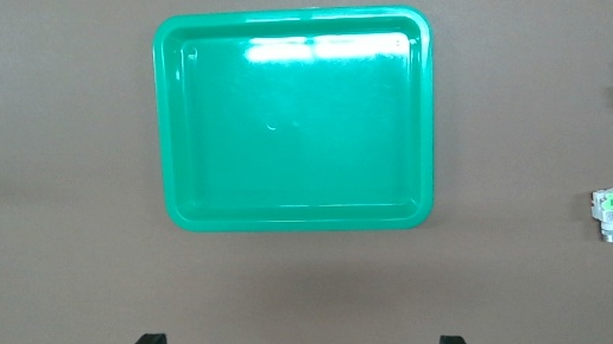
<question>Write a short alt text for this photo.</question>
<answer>Empty green tray on a brownish-grey surface</answer>
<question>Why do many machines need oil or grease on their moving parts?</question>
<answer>Oil or grease reduces friction, so the parts wear less and stay cooler.</answer>
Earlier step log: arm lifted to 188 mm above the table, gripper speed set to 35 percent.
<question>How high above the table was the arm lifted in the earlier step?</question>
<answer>The arm was lifted to 188 mm above the table.</answer>
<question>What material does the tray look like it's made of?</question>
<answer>It seems to be made of shiny, smooth plastic.</answer>
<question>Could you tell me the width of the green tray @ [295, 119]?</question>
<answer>33.1 centimeters</answer>
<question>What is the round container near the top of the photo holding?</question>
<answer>It's rectangular, and it's empty.</answer>
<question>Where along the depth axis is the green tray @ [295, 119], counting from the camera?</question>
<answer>57.6 centimeters</answer>
